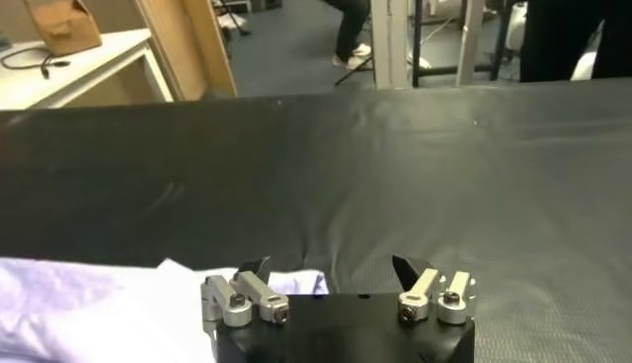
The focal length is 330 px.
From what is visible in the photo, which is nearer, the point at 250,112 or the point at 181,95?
the point at 250,112

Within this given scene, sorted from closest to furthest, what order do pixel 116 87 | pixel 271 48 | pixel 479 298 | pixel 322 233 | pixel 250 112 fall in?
pixel 479 298 → pixel 322 233 → pixel 250 112 → pixel 116 87 → pixel 271 48

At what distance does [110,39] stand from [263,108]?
0.97 m

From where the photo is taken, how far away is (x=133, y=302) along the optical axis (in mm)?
273

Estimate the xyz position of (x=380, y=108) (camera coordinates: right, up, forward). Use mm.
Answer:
(90, 116, 471)

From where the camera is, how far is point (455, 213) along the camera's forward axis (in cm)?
30.3

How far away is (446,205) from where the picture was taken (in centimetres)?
31.2

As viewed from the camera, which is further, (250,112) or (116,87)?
(116,87)

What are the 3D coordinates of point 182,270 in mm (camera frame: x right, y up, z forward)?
(-124, -75, 294)

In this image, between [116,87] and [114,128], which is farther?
[116,87]

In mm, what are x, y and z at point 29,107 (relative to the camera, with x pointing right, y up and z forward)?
(-690, 192, 767)

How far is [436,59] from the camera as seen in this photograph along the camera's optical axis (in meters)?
2.43

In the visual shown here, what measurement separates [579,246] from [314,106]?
14.65 inches

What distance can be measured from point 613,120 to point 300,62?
9.097ft

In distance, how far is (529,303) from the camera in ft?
0.75

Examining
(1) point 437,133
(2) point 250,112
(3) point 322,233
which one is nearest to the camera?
(3) point 322,233

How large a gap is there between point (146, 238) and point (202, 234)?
63mm

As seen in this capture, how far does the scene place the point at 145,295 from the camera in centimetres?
27.8

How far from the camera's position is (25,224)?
1.280 ft

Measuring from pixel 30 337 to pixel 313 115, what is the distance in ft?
1.27

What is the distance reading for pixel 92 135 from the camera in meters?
0.55

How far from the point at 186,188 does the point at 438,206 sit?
0.948ft

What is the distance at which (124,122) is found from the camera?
57.1cm
